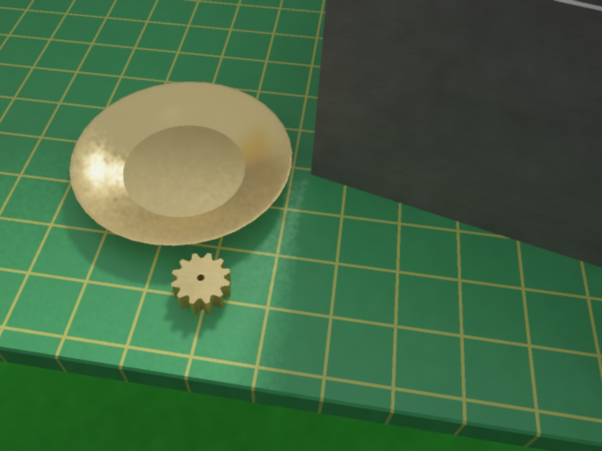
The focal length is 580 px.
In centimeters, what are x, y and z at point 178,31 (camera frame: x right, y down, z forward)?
(-14.6, -23.0, 68.4)

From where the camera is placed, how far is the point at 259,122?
1.886ft

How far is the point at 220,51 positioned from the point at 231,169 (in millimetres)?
186

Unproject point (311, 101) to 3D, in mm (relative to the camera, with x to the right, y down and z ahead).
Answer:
(11, -131, 620)

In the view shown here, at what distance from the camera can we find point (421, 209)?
539 mm

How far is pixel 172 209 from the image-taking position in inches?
20.59

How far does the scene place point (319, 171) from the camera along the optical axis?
1.811 ft

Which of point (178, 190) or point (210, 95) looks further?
point (210, 95)

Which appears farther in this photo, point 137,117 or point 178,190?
point 137,117

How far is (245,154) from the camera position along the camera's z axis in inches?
22.24

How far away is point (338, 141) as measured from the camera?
1.682ft

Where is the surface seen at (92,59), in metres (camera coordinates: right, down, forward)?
(-0.236, -0.188, 0.648)

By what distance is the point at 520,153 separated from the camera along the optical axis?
17.78 inches

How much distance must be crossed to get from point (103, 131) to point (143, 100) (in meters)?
0.054

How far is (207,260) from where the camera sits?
1.557ft

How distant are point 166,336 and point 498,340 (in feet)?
0.851

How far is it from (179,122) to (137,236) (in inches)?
6.11

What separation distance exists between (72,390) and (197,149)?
887 millimetres

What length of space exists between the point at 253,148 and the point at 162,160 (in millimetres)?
89

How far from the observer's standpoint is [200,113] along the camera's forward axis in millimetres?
590
